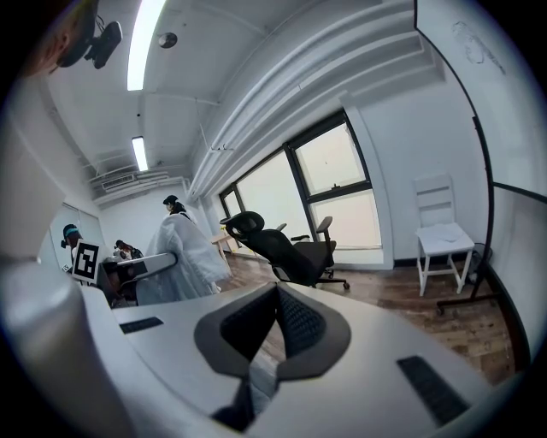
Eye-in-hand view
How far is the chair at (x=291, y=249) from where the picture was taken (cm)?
about 76 cm

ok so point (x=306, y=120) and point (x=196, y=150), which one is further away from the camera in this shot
point (x=196, y=150)

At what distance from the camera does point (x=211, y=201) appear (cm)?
about 337 cm

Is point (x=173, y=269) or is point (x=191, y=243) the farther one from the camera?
point (x=191, y=243)

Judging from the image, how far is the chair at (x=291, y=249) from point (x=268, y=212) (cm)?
about 177 cm

